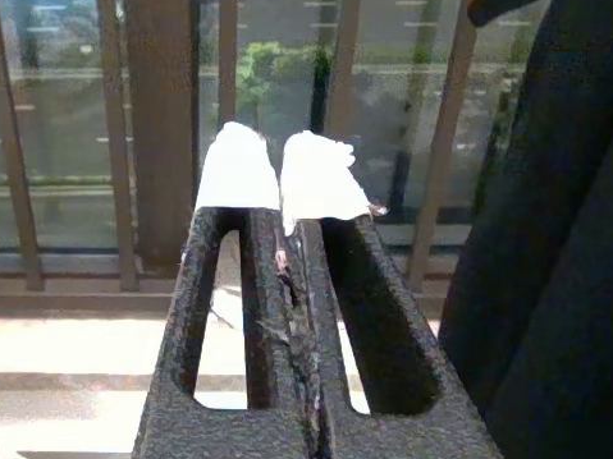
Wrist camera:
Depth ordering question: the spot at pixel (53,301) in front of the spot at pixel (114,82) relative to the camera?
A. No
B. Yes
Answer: A
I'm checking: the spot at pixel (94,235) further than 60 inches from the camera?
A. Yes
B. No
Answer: B
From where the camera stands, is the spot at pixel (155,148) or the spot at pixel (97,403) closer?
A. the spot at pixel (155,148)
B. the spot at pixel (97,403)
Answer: A
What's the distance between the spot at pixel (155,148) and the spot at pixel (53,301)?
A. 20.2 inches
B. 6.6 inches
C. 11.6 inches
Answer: C
